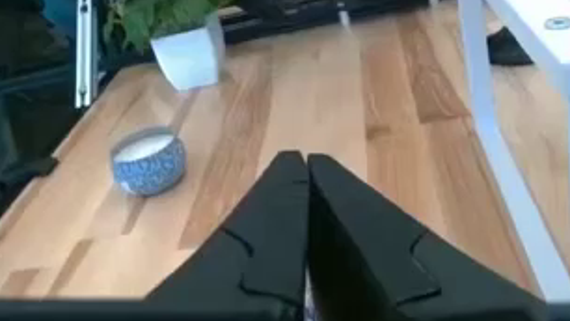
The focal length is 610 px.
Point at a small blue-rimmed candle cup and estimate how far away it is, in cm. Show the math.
Position in the image: (149, 153)
Edges: (112, 161), (185, 161)
Size in pixels = 185 - 112 = 73 px
Real size ≈ 5.7 cm
Depth = focal length · real size / size in pixels = 610 · 5.7 / 73 = 47.6 cm
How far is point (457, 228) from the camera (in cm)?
35.8
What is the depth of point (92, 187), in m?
0.524
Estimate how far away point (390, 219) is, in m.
0.076
